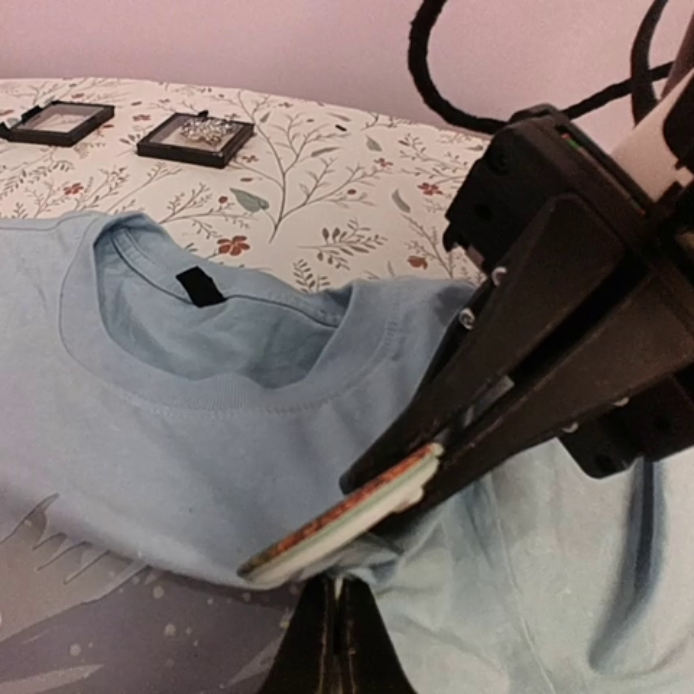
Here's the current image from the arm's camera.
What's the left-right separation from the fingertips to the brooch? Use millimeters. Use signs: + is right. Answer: -96
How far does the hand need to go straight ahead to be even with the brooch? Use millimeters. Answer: 304
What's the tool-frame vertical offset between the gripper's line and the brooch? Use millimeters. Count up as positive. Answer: +83
